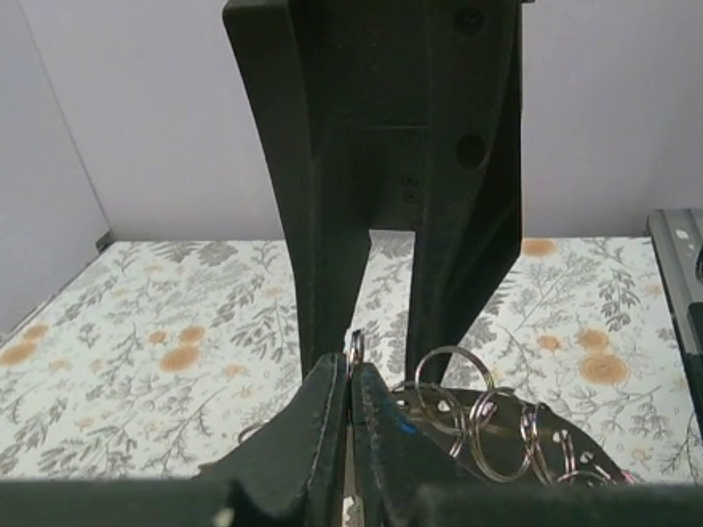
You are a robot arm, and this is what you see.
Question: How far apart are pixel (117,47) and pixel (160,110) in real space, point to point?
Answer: Roughly 90 millimetres.

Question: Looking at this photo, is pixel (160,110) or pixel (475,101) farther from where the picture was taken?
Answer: Pixel (160,110).

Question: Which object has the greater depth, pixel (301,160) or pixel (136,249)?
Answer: Pixel (136,249).

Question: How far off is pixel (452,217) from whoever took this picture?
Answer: Roughly 175 millimetres.

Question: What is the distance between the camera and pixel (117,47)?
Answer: Roughly 792 millimetres.

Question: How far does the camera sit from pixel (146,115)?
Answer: Roughly 832 millimetres.

